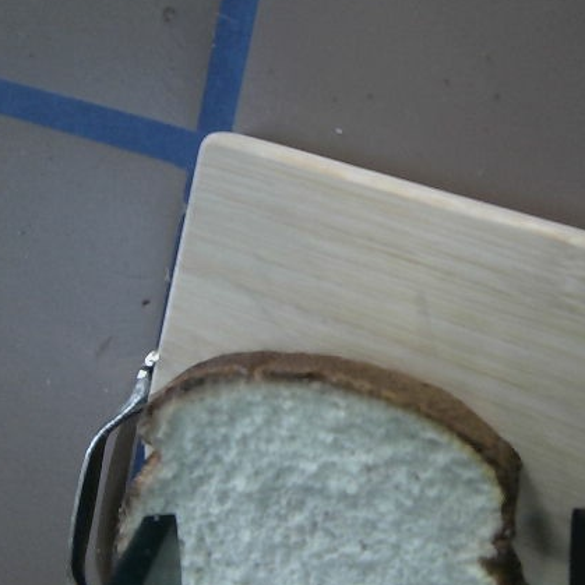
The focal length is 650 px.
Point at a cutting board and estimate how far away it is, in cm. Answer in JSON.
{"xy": [432, 278], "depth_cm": 14.7}
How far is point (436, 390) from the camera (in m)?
0.151
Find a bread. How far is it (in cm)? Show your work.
Pixel: (334, 515)
Edge pixels: (129, 488), (520, 488)
Size in pixels = 520 - 129 = 391 px
Physical size ~ 9.6 cm
Distance = focal length * physical size / size in pixels = 650 * 9.6 / 391 = 16.0 cm
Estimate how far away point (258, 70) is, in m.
0.163
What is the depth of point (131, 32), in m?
0.171
